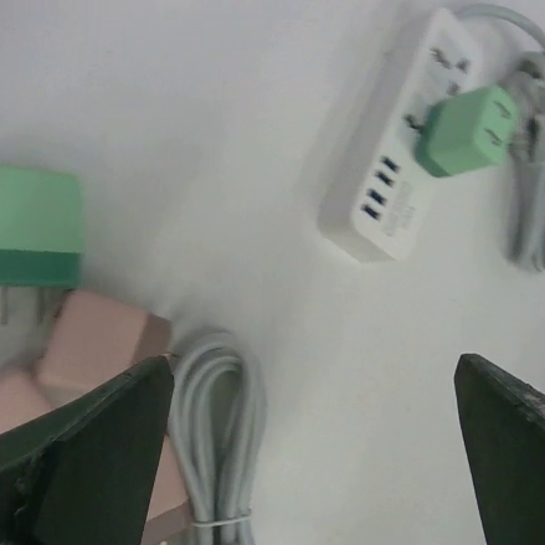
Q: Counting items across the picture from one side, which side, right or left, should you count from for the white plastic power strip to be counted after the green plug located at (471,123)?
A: right
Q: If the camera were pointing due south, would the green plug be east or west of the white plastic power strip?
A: west
